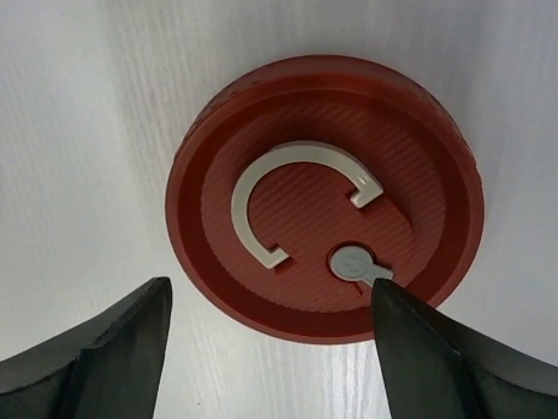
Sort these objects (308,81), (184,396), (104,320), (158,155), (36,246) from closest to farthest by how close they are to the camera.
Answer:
(104,320), (308,81), (158,155), (36,246), (184,396)

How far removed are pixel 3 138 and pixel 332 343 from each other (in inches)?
6.19

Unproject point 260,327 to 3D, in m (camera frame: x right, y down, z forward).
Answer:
(-0.008, 0.050, 0.200)

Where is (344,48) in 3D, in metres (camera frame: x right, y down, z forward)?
(0.021, -0.052, 0.157)

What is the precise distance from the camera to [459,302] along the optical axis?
20.4cm

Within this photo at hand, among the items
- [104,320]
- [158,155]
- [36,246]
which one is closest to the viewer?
[104,320]

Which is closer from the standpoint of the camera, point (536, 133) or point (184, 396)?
point (536, 133)

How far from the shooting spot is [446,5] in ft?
0.48

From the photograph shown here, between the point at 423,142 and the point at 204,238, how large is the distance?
89 mm

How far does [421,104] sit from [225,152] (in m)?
0.07

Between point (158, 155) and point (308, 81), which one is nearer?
point (308, 81)

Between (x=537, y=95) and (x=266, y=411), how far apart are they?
0.20 metres

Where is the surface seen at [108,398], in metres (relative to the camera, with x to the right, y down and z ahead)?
(-0.034, 0.038, 0.093)

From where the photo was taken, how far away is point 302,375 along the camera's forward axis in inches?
9.36

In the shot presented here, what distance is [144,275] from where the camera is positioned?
21.5 centimetres

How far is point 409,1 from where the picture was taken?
148mm

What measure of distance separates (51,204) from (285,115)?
111mm

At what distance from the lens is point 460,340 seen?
0.09 metres

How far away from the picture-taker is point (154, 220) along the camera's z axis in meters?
0.20

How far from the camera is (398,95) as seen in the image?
0.15 meters

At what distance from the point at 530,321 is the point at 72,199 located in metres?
0.20

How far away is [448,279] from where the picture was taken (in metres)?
0.18

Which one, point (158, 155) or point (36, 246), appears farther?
point (36, 246)
